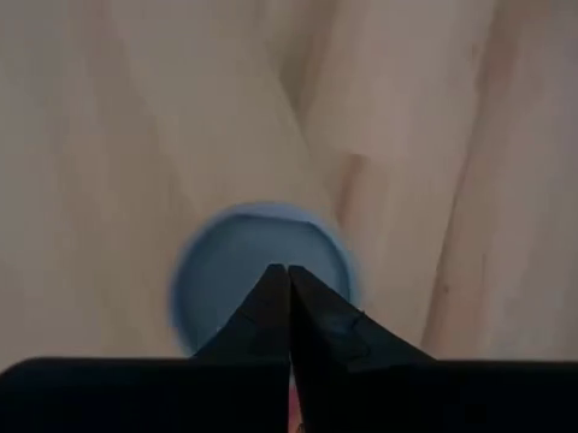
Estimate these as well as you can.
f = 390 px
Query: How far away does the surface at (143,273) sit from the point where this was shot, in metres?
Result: approximately 0.20 metres
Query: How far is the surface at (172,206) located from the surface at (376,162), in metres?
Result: approximately 0.14 metres
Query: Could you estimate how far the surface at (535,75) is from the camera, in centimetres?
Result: approximately 29 centimetres
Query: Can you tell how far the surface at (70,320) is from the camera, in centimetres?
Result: approximately 20 centimetres
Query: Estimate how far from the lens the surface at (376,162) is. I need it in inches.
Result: approximately 11 inches
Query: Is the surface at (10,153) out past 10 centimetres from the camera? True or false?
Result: true
